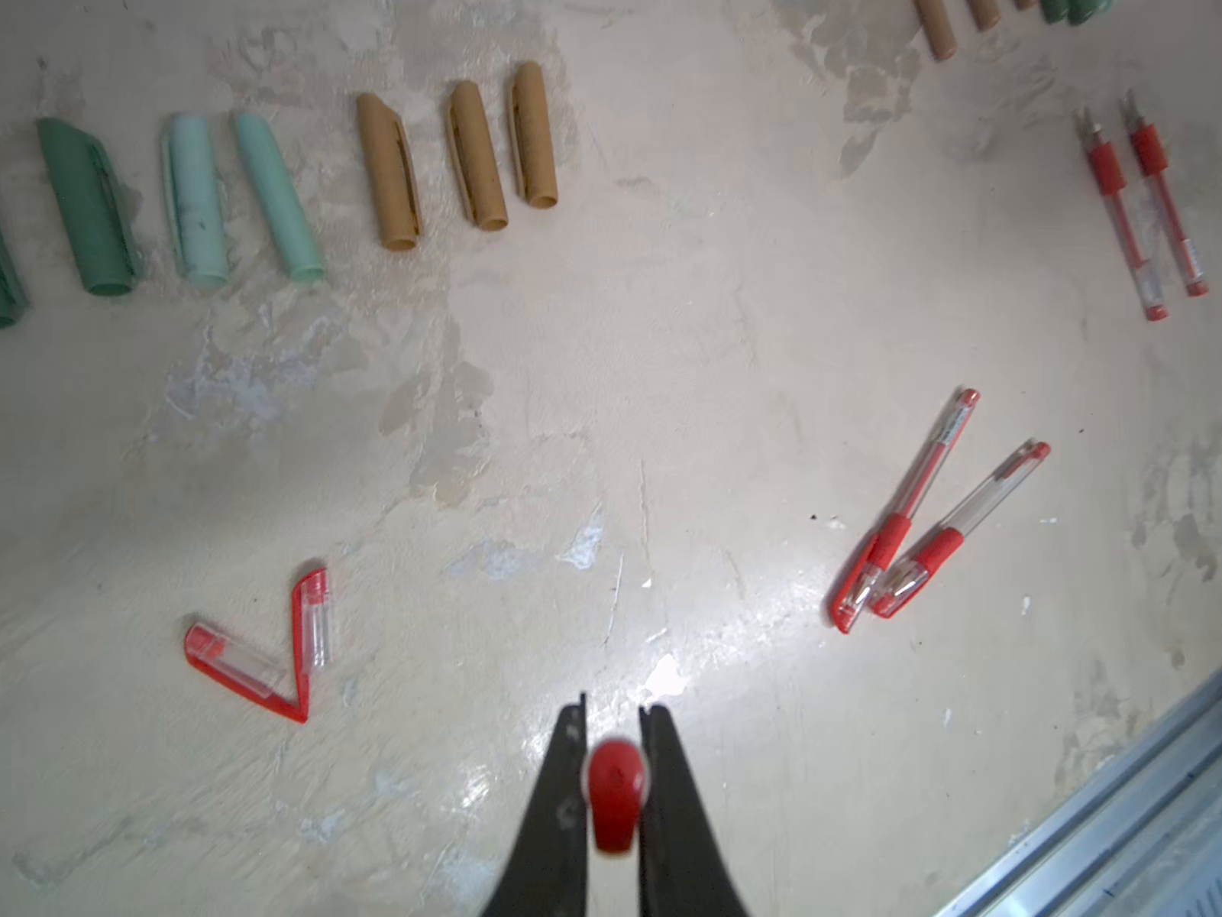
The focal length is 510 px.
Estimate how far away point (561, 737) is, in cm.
8.4
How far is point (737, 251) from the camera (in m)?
0.263
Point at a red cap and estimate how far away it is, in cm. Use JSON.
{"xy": [615, 801], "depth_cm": 7.1}
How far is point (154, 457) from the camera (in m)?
0.193
